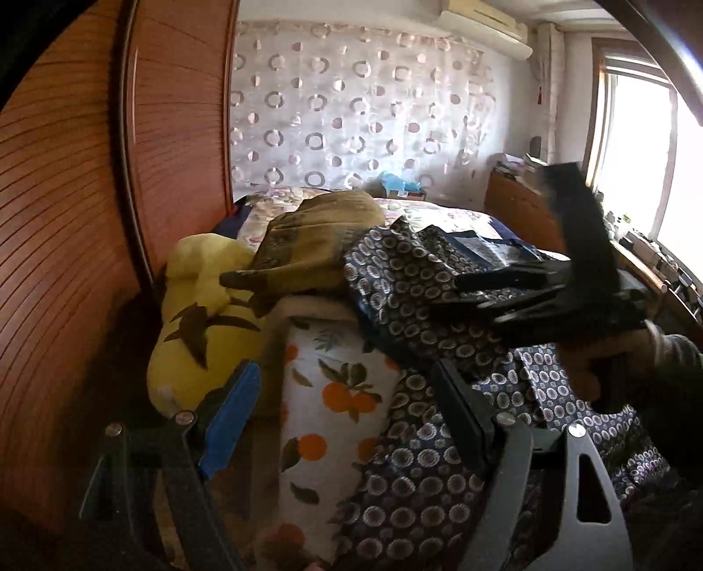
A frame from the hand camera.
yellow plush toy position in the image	x=198, y=316
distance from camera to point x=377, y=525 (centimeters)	12
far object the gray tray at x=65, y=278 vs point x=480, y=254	Not in view
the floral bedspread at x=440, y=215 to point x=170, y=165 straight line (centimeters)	128
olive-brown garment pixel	x=317, y=233
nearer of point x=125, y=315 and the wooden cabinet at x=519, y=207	point x=125, y=315
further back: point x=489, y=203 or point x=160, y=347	point x=489, y=203
